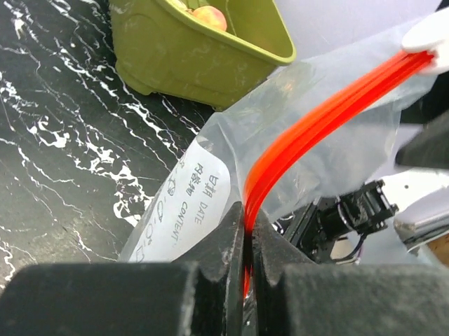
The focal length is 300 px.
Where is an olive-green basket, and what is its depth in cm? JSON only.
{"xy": [190, 61], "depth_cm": 42.0}
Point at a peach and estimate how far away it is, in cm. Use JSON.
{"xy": [215, 15], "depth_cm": 55.9}
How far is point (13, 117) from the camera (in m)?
0.337
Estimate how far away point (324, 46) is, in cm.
70.0
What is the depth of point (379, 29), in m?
0.637
